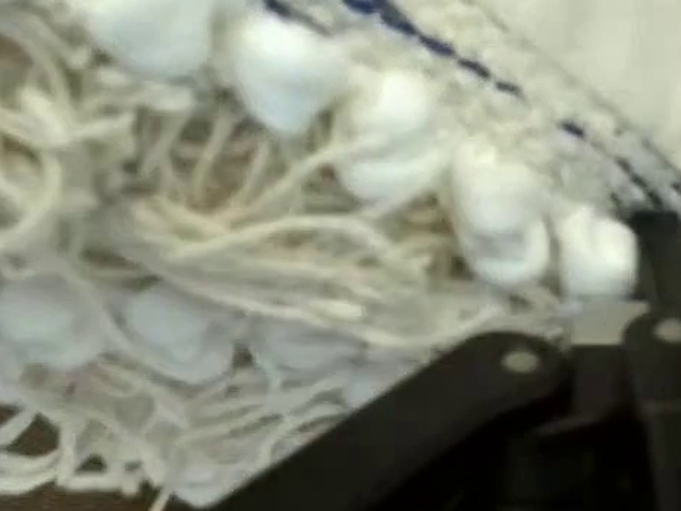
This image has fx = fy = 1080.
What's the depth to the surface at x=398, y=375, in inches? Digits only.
6

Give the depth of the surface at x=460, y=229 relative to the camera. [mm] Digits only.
144

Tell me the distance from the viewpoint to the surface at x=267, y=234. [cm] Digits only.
14

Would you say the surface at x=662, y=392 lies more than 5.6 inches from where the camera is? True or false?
false

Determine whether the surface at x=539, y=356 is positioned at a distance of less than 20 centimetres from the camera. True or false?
true

